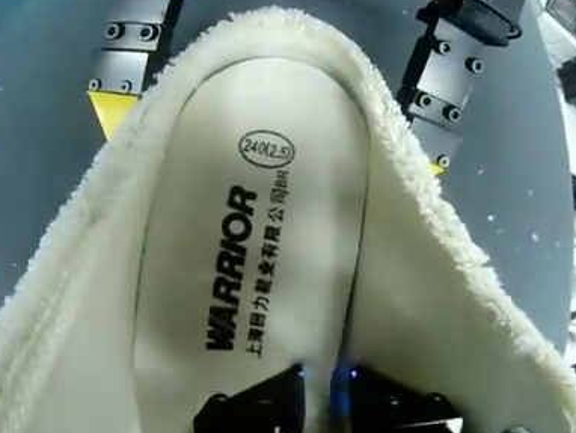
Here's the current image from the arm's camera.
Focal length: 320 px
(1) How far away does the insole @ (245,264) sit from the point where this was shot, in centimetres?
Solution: The camera is 9.2 centimetres from the insole @ (245,264).
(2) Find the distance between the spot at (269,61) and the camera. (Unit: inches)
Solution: 3.6 inches or so.
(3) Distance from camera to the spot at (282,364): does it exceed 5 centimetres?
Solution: Yes.
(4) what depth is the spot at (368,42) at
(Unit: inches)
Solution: It's 5.8 inches away.
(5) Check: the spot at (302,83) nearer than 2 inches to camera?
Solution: No.
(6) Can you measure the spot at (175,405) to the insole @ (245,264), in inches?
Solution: Around 2.0 inches.
